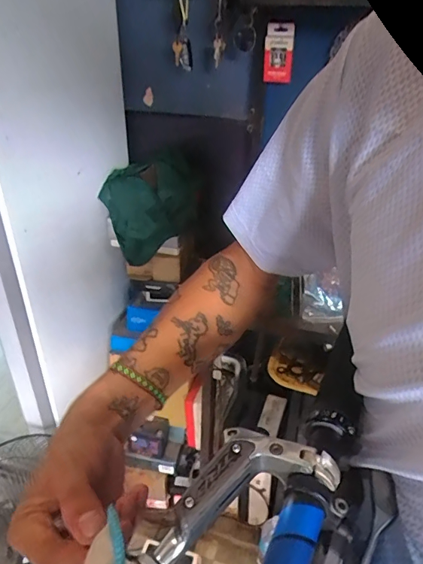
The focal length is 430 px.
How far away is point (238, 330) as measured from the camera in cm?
46.9

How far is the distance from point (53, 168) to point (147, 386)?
710 millimetres

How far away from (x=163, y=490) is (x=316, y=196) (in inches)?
51.36

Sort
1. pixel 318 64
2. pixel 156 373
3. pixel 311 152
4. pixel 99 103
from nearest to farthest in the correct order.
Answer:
pixel 311 152, pixel 156 373, pixel 318 64, pixel 99 103

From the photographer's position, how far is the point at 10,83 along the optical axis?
2.328ft

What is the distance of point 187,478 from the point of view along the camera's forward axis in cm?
147.0

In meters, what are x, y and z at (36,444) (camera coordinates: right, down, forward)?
(-0.447, 0.416, 1.088)

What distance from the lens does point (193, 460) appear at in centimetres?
152.0

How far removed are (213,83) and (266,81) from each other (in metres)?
0.17

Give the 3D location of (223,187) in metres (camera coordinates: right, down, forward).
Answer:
(0.035, -0.284, 1.283)

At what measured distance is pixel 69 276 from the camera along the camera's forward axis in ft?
3.81

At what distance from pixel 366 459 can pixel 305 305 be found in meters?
0.70

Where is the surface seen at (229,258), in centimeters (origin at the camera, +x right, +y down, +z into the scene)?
(2.0, -2.6, 46.7)

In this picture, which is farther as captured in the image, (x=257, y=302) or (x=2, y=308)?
(x=2, y=308)

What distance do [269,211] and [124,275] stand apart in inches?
41.48

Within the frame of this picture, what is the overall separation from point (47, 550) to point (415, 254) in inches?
11.40

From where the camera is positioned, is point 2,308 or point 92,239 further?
point 92,239

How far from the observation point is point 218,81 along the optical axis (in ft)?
3.60

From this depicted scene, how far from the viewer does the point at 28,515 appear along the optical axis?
297 millimetres

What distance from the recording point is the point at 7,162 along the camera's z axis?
819 mm

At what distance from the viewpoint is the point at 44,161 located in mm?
909

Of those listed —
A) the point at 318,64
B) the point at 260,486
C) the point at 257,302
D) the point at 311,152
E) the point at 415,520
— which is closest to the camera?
the point at 415,520

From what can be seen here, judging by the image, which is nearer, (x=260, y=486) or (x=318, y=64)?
(x=318, y=64)
